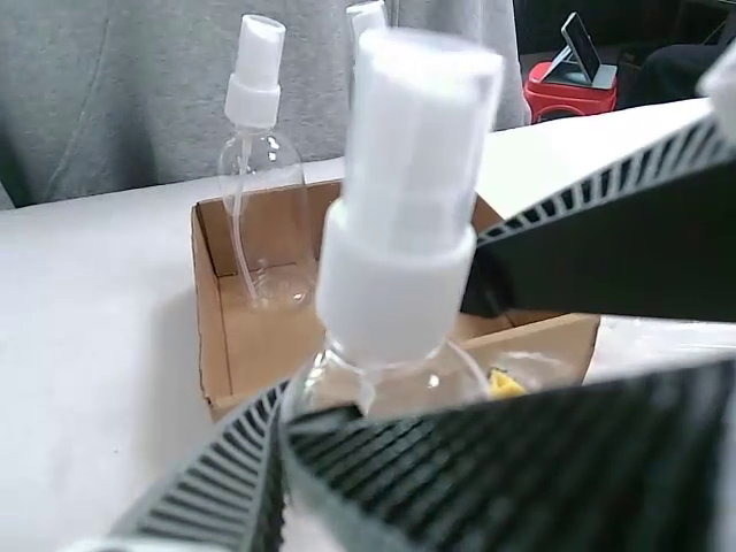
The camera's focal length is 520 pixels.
pixel <86, 168> camera range (m) = 0.44
pixel <580, 33> vs pixel <50, 500> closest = pixel <50, 500>
pixel <119, 475> distance to camera (m) = 0.21
distance from pixel <86, 168> to pixel <119, 475> (m) = 0.32
measured depth of pixel <576, 359> (m) = 0.23
